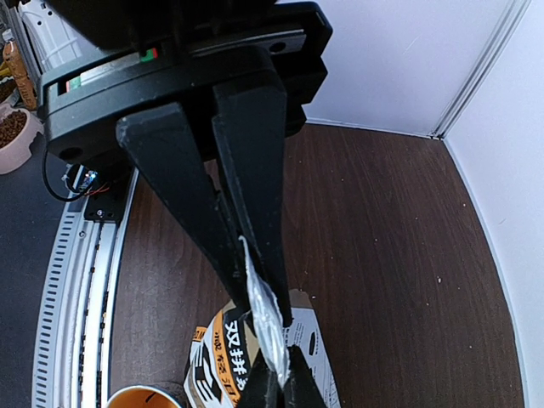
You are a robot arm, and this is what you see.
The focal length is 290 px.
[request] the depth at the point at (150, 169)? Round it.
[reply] About 7 cm.
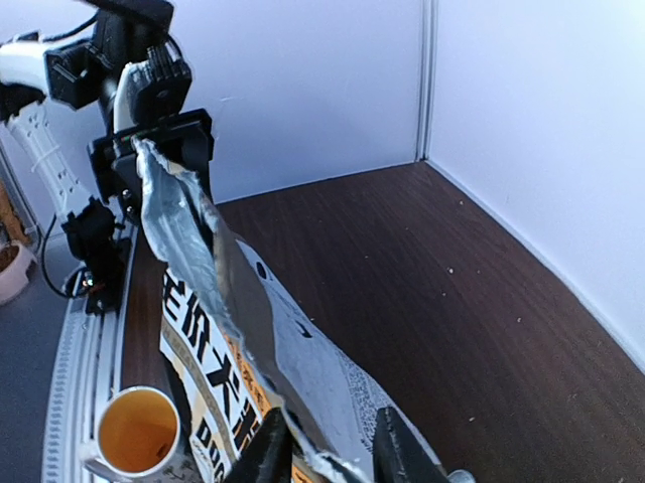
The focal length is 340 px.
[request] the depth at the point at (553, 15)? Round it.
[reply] About 38 cm.
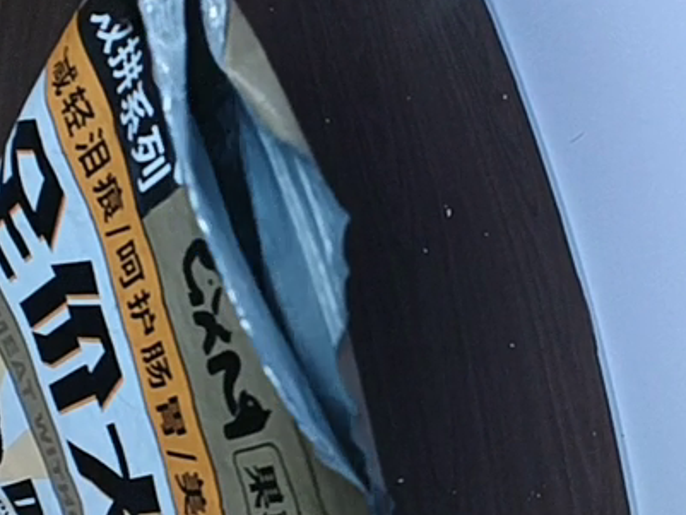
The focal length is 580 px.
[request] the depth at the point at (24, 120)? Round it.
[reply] About 15 cm.
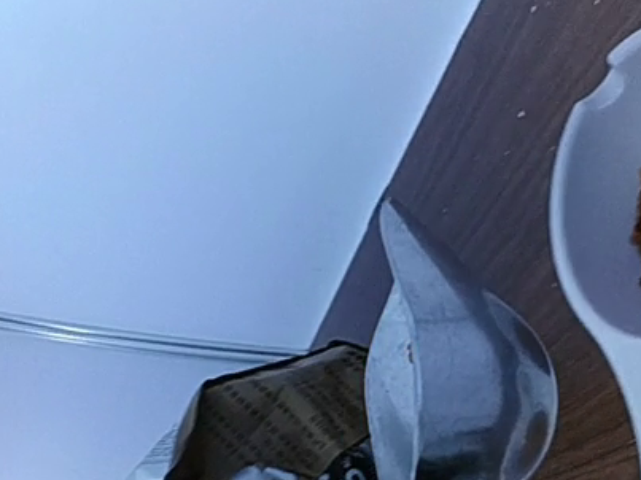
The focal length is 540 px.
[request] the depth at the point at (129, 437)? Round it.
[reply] About 94 cm.
